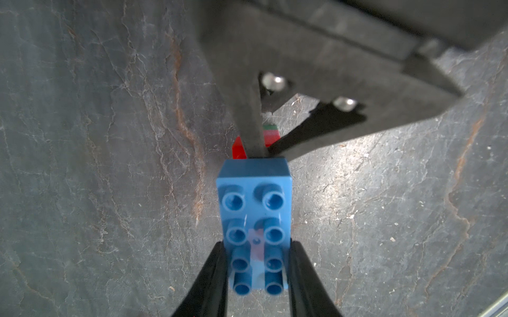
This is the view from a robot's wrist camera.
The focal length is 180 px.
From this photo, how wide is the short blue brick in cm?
3.1 cm
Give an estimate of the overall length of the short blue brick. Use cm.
6.2 cm
